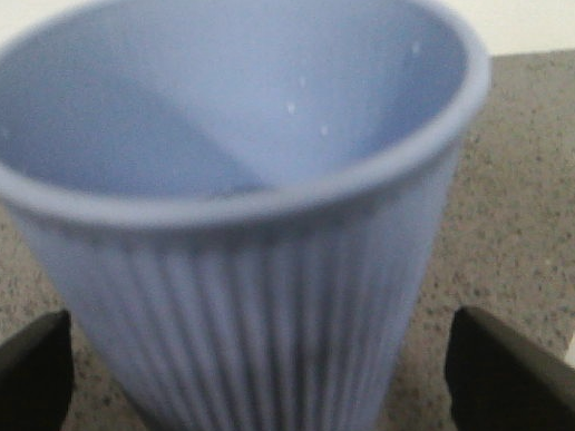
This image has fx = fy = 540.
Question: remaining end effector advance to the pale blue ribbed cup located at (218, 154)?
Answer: About 1.0 in.

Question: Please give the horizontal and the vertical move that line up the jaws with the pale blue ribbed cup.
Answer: I'd say 0.4 in left and 1.4 in up.

